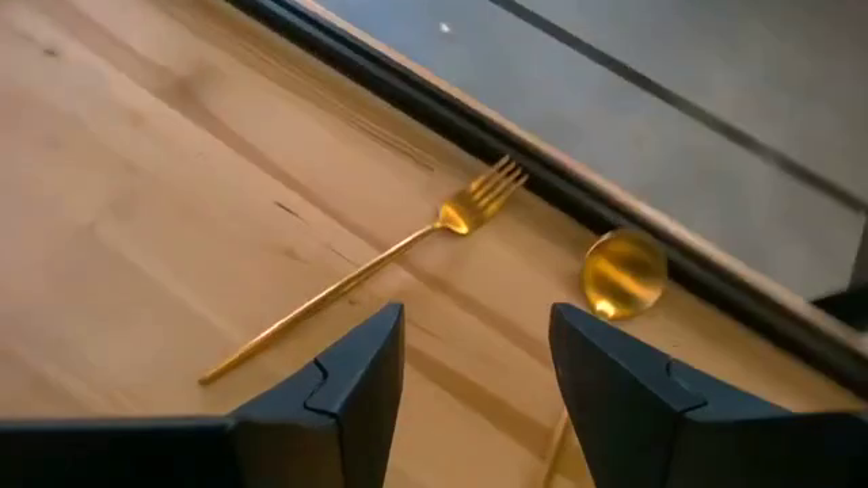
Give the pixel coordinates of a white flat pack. white flat pack not found
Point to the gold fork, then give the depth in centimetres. x=360, y=275, 26.0 cm
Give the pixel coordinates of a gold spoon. x=624, y=271
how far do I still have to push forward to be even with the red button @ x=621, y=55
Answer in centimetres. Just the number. no red button in view
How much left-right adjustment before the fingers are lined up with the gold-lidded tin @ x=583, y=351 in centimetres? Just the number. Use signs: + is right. not in frame
